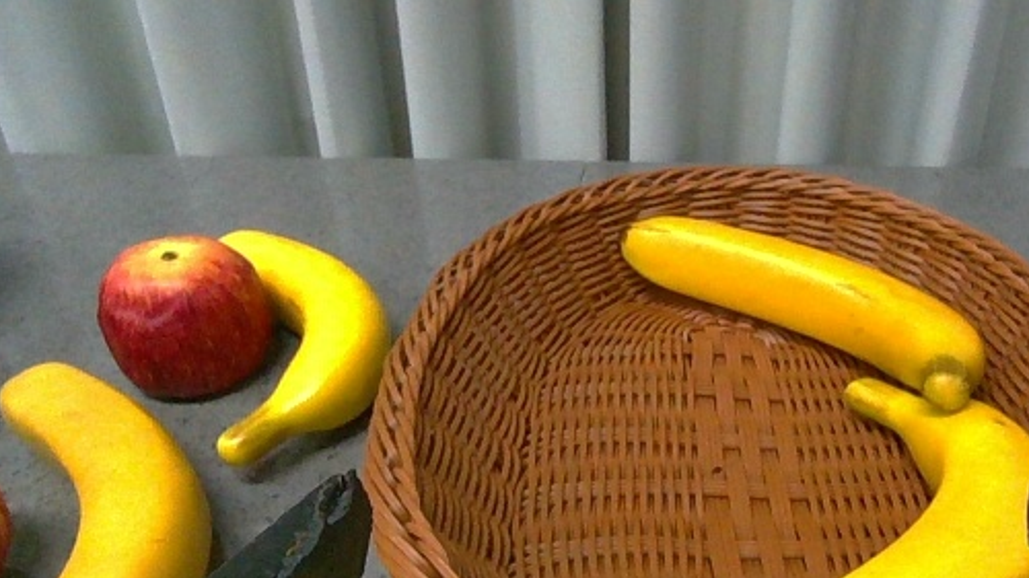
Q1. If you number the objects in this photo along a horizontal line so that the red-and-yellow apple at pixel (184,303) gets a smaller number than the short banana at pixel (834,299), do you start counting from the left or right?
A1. left

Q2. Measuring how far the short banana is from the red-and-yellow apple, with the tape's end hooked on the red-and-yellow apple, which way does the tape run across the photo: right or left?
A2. right

